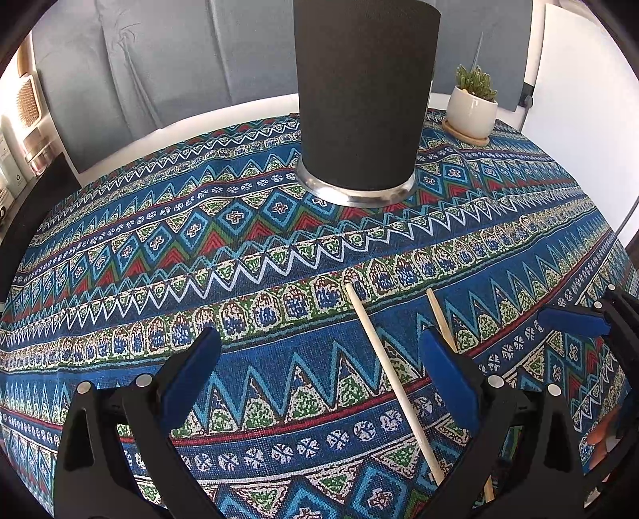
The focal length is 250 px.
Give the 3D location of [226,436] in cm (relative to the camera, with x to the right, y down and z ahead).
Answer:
(-4.8, 9.1, 9.7)

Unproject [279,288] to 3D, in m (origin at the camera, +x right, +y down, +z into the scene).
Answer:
(-0.024, 0.017, 0.149)

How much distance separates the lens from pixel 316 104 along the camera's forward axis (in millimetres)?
147

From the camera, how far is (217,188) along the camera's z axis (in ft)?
0.688

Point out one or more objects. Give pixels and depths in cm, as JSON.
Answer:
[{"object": "pale chopstick", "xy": [393, 379], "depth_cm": 11.2}, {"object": "patterned cloth", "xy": [120, 256], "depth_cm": 16.9}, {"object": "black holder", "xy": [364, 100], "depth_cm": 13.0}]

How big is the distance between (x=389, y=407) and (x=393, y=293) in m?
0.068

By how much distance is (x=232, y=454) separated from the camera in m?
0.091

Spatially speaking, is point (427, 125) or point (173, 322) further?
point (427, 125)

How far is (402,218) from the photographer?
0.605ft

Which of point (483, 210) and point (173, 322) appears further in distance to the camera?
point (483, 210)

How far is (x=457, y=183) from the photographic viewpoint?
8.39 inches

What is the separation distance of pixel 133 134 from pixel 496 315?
58.6 cm

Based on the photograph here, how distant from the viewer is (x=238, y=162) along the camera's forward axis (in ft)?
0.802

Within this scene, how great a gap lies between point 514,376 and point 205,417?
184 millimetres

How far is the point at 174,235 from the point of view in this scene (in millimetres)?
181

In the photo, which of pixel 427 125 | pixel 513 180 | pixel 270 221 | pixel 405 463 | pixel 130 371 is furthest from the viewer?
pixel 427 125

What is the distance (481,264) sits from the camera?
0.515 ft

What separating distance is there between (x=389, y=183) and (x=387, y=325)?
11.4cm
